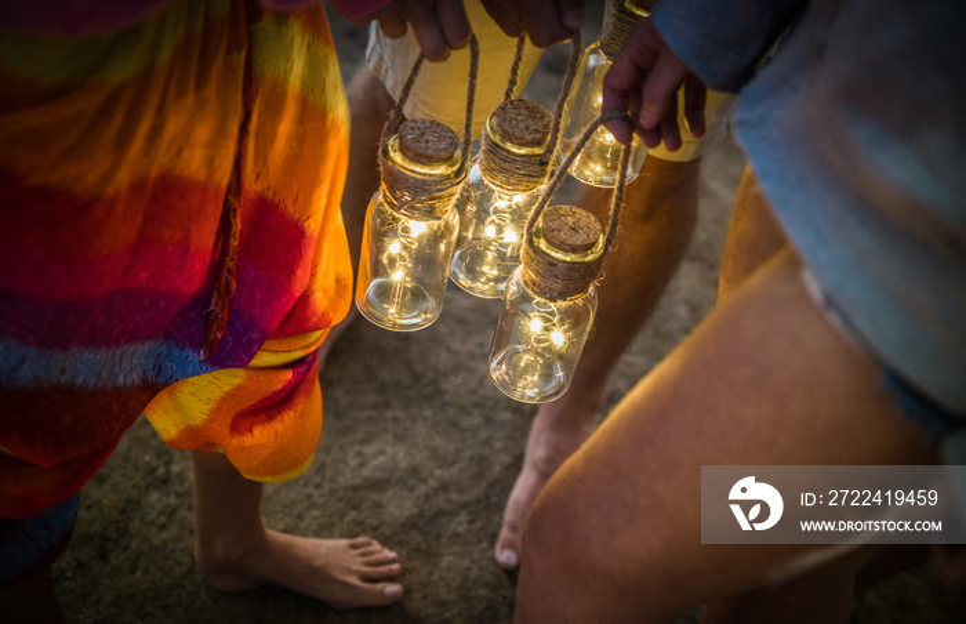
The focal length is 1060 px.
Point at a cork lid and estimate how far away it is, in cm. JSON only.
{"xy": [427, 141], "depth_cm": 62.0}
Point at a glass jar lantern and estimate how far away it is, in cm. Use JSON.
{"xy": [410, 227], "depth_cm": 73.4}
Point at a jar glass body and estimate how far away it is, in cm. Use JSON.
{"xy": [602, 140], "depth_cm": 77.9}
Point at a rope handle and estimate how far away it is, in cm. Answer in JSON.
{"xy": [566, 169], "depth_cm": 62.3}
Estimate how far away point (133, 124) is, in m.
0.545
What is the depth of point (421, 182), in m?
0.617
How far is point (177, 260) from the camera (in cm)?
57.9
